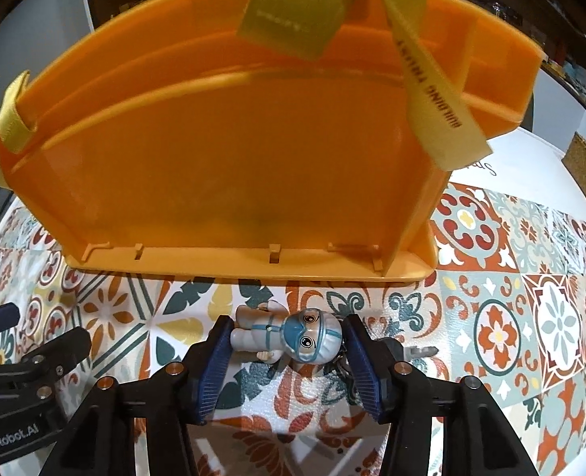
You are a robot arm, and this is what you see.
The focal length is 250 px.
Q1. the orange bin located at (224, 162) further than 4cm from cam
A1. yes

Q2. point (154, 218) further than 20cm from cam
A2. no

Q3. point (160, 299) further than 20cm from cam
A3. no

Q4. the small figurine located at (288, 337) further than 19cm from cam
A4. no

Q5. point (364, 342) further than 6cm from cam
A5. yes

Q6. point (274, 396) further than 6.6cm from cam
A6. yes

